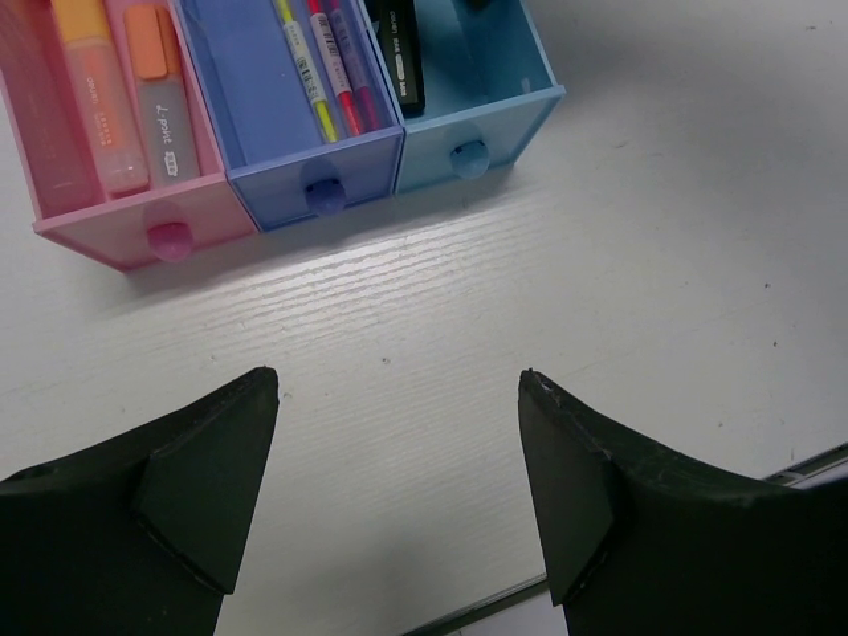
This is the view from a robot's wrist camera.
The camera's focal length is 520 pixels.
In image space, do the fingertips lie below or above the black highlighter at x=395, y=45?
below
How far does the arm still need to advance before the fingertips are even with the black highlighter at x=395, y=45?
21.3 cm
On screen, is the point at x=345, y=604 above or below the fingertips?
below
